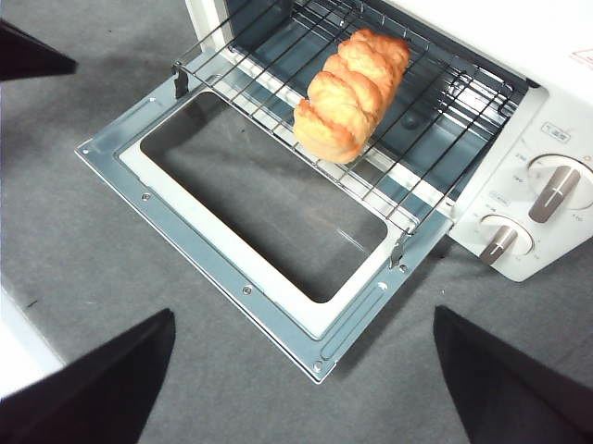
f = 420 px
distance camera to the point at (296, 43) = 0.45m
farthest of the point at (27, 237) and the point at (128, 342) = The point at (27, 237)
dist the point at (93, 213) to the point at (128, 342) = 0.34m
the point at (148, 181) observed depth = 0.37m
